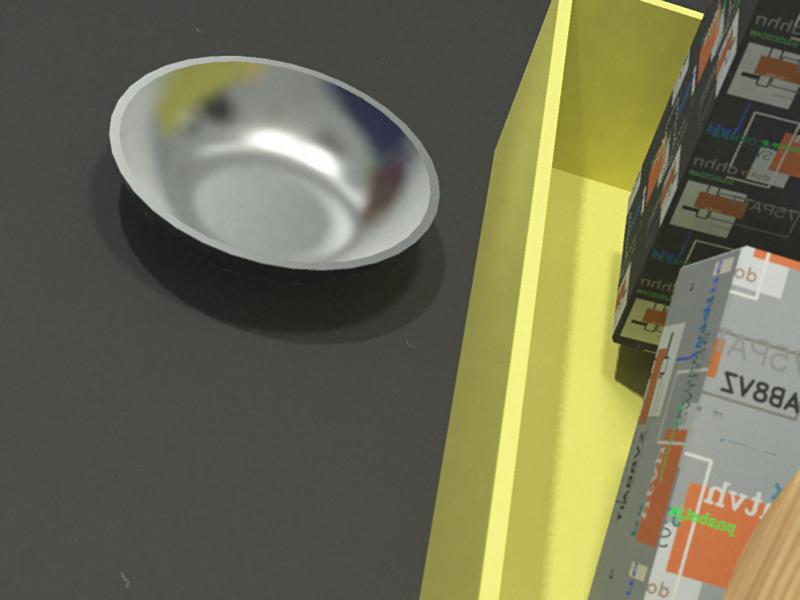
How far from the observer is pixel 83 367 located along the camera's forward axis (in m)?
0.50

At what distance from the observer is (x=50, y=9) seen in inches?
24.45

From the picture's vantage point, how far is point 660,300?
52.4 cm

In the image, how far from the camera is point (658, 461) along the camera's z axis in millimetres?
437

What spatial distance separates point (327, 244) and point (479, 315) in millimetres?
61

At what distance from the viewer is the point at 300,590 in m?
0.46

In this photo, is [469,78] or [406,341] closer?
[406,341]

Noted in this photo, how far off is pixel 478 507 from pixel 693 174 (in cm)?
12.5

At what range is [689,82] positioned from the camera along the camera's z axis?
1.691 feet

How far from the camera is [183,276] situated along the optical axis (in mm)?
537

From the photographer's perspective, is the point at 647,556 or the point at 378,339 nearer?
the point at 647,556

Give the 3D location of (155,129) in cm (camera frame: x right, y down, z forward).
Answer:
(-7.7, -5.3, 56.3)

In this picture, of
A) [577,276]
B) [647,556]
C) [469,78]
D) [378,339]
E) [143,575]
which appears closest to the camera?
[647,556]

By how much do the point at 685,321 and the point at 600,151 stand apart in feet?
0.57

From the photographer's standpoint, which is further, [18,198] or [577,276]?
[577,276]

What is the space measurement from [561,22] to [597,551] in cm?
16.7

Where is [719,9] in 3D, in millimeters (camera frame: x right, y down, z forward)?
(88, -80, 495)

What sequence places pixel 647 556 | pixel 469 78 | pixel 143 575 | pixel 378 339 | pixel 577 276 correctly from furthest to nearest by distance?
pixel 469 78, pixel 577 276, pixel 378 339, pixel 143 575, pixel 647 556

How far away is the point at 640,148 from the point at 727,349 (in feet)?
0.69

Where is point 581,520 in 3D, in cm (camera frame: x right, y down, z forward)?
(5.1, 6.1, 50.1)

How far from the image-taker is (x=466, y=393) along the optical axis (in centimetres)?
50.0

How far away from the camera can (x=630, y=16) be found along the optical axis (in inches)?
23.02

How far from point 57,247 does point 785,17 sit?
8.74 inches
